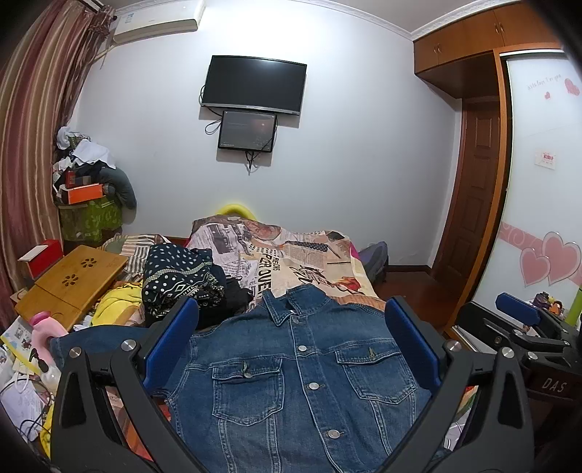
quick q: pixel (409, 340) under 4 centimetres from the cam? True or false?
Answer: false
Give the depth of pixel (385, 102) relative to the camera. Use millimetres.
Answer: Its depth is about 1576 millimetres.
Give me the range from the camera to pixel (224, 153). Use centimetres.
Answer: Roughly 153 centimetres.
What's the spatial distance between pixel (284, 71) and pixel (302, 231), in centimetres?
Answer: approx 129 centimetres
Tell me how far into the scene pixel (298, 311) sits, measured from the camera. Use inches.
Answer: Around 21 inches.
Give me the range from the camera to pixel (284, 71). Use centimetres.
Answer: Maybe 132 centimetres.
